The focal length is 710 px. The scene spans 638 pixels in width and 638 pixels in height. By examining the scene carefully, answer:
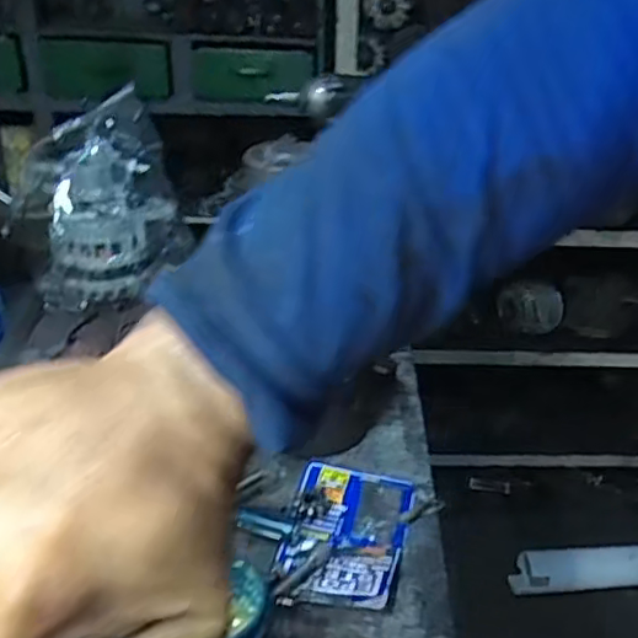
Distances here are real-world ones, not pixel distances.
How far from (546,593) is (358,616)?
1180 millimetres

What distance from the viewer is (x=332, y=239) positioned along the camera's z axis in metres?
0.24

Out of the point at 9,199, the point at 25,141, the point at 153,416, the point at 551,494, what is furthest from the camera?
the point at 551,494

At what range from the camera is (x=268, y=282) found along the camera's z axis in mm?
241

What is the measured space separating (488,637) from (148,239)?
1168mm

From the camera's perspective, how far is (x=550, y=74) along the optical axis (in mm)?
244

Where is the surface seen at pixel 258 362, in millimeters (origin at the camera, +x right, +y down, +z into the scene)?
(-20, 14, 238)

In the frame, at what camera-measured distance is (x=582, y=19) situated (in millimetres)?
243

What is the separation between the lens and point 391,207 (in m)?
0.24

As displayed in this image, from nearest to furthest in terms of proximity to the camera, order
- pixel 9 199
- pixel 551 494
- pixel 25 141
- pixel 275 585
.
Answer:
pixel 275 585 < pixel 9 199 < pixel 25 141 < pixel 551 494

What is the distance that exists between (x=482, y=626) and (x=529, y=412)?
74.6cm

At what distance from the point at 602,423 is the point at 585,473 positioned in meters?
0.36

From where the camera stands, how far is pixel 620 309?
167.4 cm

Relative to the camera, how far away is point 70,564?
196 millimetres

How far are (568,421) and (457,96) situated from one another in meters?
2.09

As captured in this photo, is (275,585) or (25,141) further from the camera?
(25,141)

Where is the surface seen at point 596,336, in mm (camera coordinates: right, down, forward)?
(668, 41, 1688)

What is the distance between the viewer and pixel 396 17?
51.33 inches

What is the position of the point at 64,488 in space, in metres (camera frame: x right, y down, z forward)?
(-0.071, 0.047, 0.206)

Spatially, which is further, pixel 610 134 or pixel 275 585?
pixel 275 585

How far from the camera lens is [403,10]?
1.29 metres

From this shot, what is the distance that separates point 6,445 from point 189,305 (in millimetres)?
69

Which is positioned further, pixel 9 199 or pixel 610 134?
pixel 9 199
